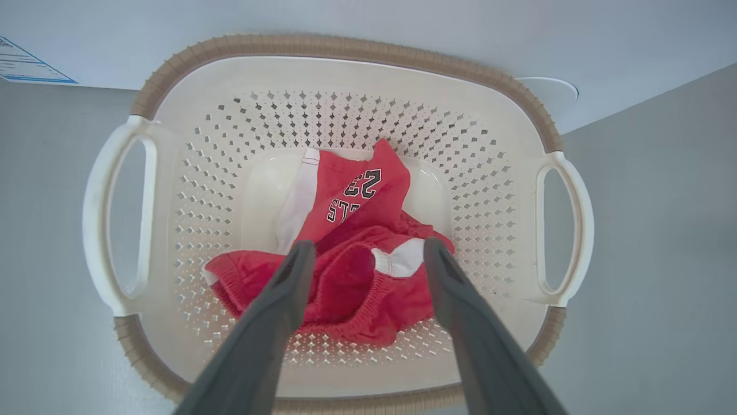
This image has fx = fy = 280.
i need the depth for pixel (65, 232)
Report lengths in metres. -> 0.261
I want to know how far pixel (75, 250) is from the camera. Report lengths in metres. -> 0.262
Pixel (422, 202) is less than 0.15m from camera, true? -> Nope
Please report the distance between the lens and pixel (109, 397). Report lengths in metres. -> 0.273
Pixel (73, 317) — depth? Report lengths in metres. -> 0.265
